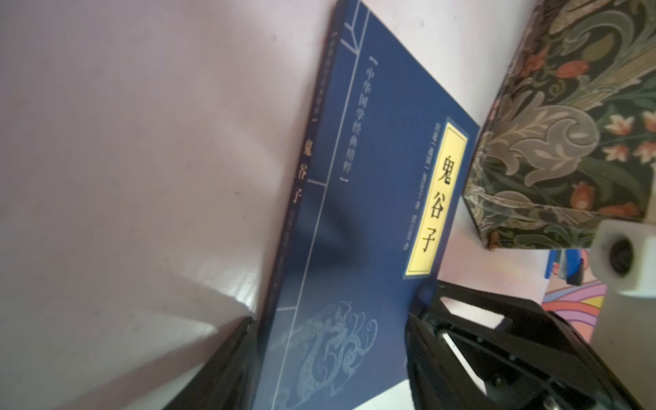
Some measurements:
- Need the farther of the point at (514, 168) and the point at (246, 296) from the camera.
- Probably the point at (514, 168).
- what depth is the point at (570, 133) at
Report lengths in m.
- It's roughly 0.16m from the lens.
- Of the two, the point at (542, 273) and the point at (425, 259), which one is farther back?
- I think the point at (542, 273).
